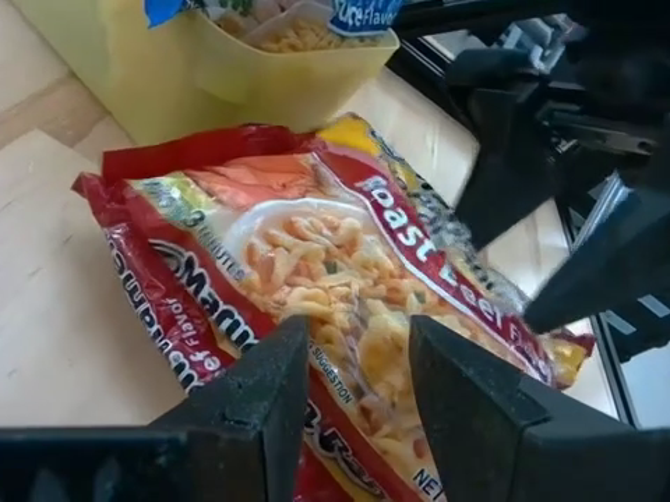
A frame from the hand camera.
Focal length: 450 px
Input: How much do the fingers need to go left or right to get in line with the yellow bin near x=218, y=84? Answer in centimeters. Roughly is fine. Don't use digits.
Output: left four centimetres
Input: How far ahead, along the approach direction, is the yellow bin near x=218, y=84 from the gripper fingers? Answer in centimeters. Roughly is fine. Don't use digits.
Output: six centimetres
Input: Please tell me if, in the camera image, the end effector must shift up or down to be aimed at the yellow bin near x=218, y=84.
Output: up
